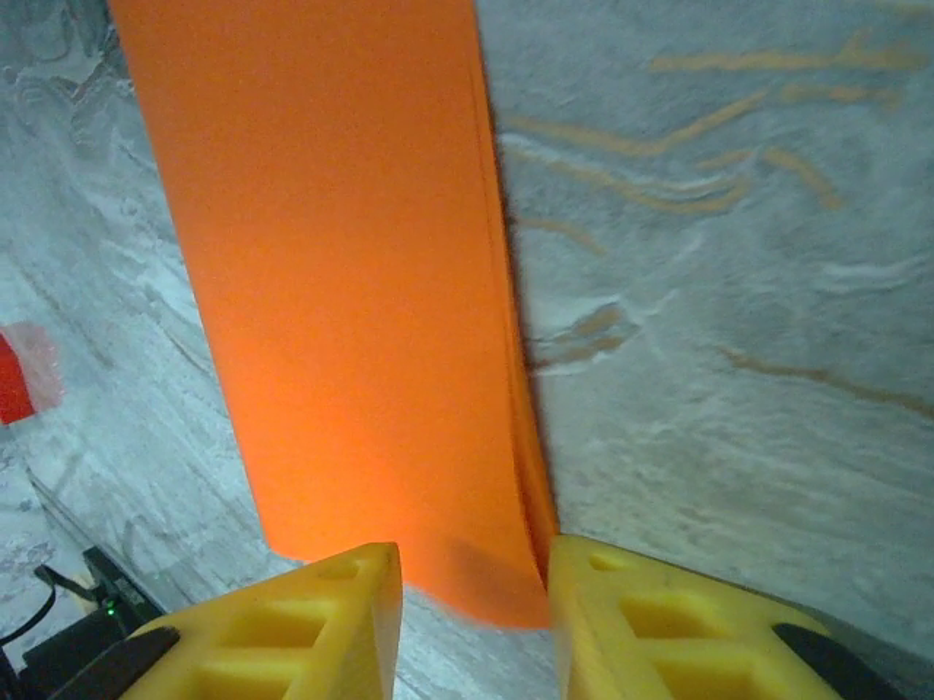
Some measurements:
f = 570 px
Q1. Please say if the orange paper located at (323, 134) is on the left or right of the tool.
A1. left

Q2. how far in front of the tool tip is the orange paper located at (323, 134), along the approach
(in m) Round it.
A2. 0.03

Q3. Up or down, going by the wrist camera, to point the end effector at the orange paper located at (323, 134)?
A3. up

